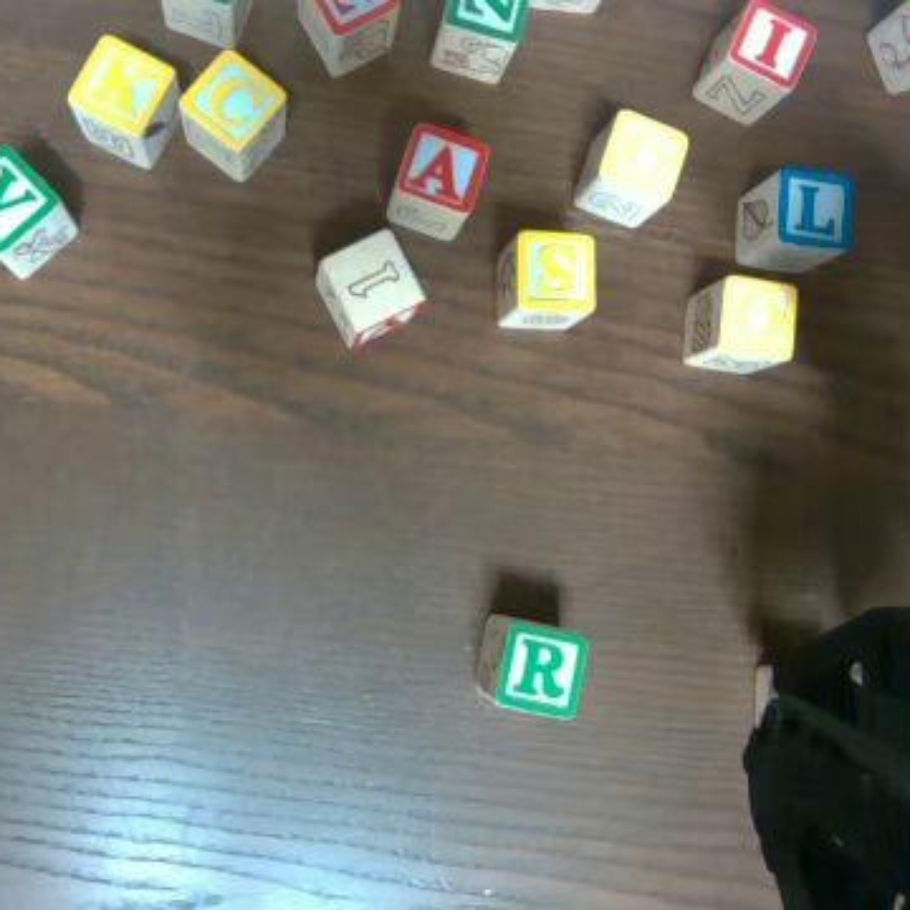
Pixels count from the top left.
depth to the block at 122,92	11.7 inches
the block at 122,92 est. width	1.5 inches
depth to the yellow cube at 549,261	12.1 inches
